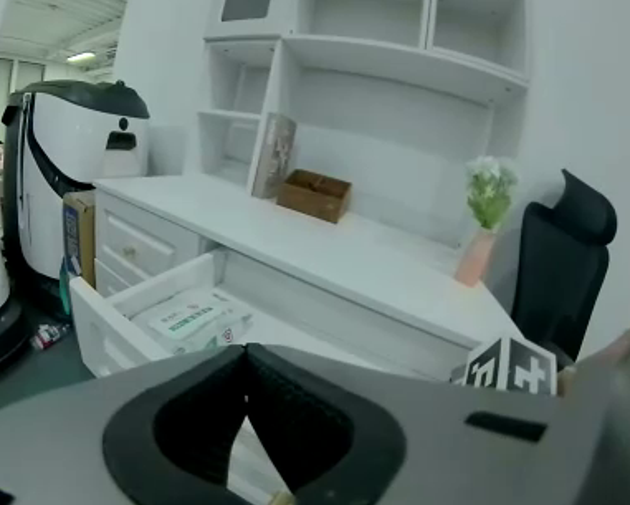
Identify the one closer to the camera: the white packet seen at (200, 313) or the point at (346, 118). Comparing the white packet seen at (200, 313) and the point at (346, 118), the smaller distance from the camera belongs to the white packet seen at (200, 313).
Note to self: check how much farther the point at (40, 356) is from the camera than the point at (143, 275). The depth offset of the point at (40, 356) relative to the point at (143, 275) is 79mm.
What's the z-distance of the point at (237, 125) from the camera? From the lens, the point at (237, 125) is about 925mm away.
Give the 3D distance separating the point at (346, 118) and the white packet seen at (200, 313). Between the point at (346, 118) and the white packet seen at (200, 313), the distance is 823mm.
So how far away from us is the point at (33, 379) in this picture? The range from the camera to the point at (33, 379) is 496mm.
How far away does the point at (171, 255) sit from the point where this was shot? Looking through the camera, the point at (171, 255) is about 455mm away.
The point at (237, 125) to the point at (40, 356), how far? The distance separating the point at (237, 125) and the point at (40, 356) is roughly 1288mm.
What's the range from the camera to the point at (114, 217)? As far as I can tell, the point at (114, 217) is 480mm from the camera.
